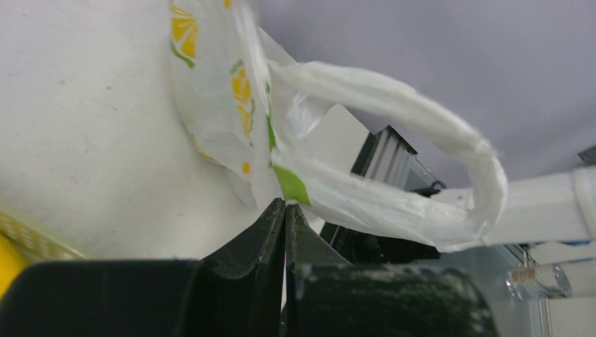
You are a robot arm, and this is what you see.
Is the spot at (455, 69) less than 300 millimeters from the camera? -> No
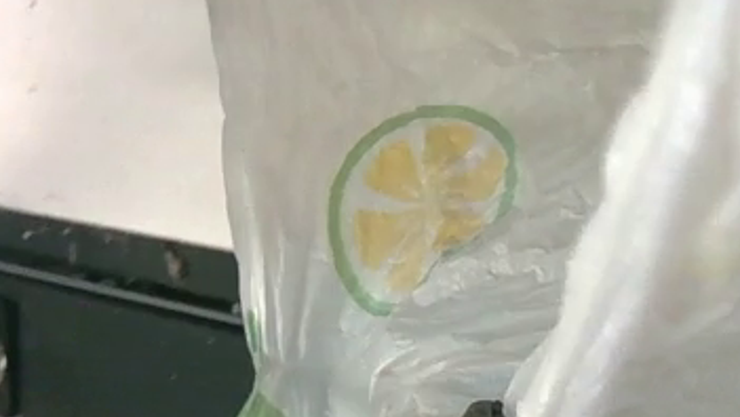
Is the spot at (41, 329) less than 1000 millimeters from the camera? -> Yes
